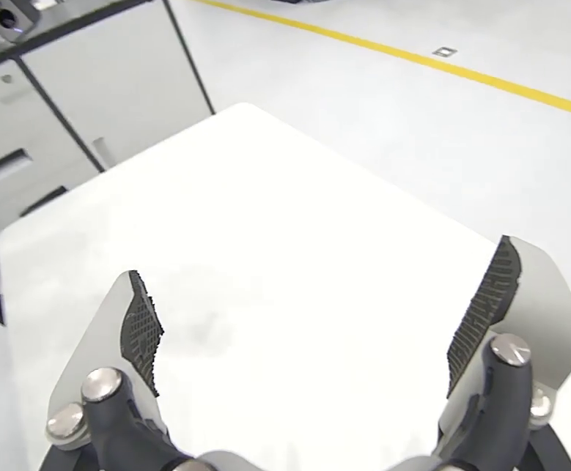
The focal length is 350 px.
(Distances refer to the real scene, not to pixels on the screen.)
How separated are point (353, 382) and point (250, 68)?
9.278 feet

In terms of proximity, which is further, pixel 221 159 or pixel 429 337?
pixel 221 159

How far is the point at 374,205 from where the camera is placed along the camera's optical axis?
53.4 centimetres

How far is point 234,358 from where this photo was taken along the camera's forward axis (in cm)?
42.4

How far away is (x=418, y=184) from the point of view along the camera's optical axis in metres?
1.50

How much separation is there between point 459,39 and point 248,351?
270.5 centimetres

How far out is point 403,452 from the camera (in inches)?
12.04

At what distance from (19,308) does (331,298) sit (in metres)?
0.48

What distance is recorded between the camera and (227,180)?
0.67 m

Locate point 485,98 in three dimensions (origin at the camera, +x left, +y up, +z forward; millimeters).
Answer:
(-1058, 740, 1798)

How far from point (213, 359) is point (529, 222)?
1287 mm

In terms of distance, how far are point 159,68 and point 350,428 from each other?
3.250 feet

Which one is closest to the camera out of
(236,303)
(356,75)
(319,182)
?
(236,303)

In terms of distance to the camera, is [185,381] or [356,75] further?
[356,75]

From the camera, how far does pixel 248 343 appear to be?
43.2cm

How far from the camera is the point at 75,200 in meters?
0.74

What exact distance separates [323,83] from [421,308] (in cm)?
222.5

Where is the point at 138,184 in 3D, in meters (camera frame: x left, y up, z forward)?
(0.294, 0.096, 0.729)

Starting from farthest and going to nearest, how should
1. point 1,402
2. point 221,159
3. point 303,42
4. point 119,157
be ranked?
point 303,42
point 1,402
point 119,157
point 221,159

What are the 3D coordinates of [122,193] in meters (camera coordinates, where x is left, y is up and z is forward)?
(0.321, 0.078, 0.720)

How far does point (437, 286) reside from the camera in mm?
413

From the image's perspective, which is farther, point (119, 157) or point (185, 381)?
point (119, 157)

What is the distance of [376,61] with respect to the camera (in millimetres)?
2366
